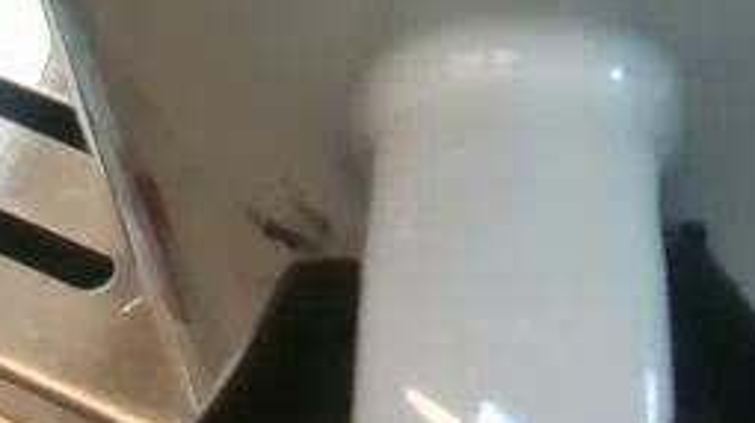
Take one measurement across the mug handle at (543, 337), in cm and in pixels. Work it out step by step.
Real span ≈ 1.6 cm
Endpoints: (356, 337), (670, 337)
Apparent span = 670 − 356 = 314 px
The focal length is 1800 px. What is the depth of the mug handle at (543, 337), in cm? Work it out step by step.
Distance from the camera = focal length × real span ÷ apparent span = 1800 × 1.6 ÷ 314 = 9.2 cm
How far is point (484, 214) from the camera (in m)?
0.10
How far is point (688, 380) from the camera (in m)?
0.09
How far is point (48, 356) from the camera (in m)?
0.20
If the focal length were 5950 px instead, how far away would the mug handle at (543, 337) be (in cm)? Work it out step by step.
Distance from the camera = focal length × real span ÷ apparent span = 5950 × 1.6 ÷ 314 = 30.3 cm
